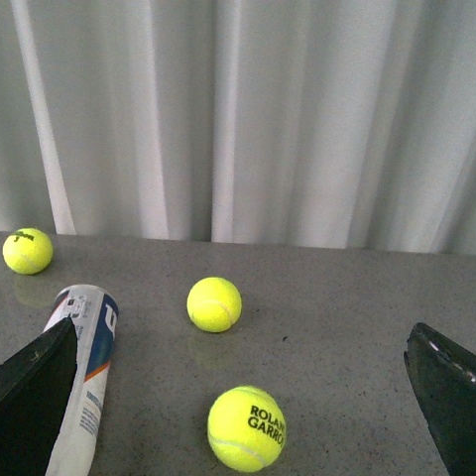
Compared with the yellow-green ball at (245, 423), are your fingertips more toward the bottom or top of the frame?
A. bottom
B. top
B
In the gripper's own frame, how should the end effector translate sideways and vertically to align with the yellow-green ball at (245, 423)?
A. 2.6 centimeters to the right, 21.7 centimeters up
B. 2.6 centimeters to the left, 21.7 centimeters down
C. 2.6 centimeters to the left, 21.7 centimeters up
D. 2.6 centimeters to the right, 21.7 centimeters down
D
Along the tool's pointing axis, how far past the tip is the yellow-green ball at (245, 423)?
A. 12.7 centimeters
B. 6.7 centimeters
A
